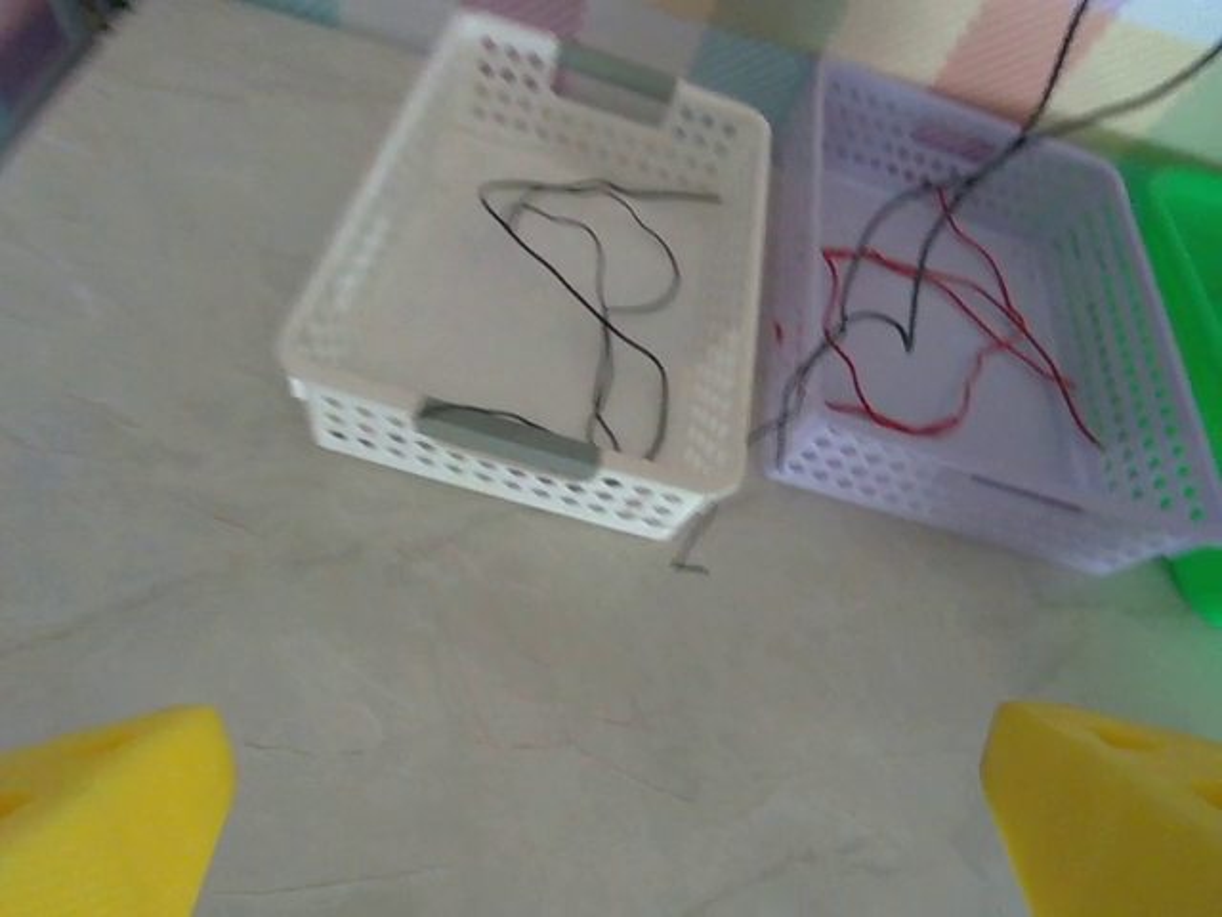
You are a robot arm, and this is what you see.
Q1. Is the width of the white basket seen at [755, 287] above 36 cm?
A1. no

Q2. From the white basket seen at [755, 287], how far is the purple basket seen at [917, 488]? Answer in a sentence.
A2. In the real scene, the white basket seen at [755, 287] and the purple basket seen at [917, 488] are separated by 14.3 cm, point to point.

